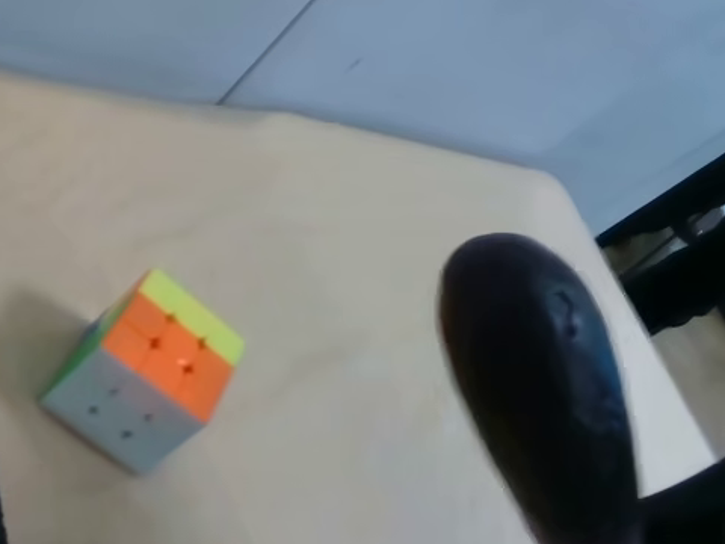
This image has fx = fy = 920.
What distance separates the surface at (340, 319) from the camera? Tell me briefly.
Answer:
Roughly 56.5 cm.
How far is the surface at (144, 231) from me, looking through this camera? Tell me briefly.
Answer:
Its depth is about 49.2 cm.
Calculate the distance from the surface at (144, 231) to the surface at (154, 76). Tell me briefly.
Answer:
Looks like 12.1 cm.
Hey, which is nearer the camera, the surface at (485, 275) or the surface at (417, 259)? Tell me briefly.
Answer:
The surface at (485, 275) is the nearer one.
